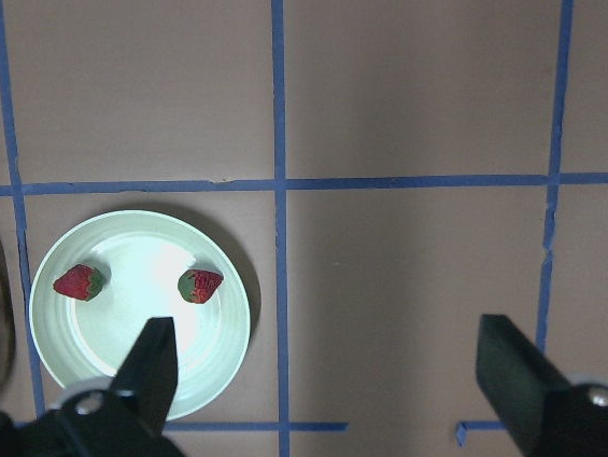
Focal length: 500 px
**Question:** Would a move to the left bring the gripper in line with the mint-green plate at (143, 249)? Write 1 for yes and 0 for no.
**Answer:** 1

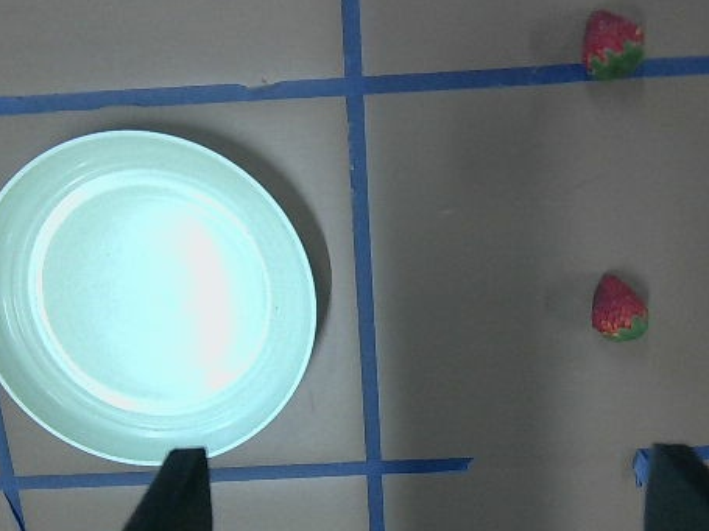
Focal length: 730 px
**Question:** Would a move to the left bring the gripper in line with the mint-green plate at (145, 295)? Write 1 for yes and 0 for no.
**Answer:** 1

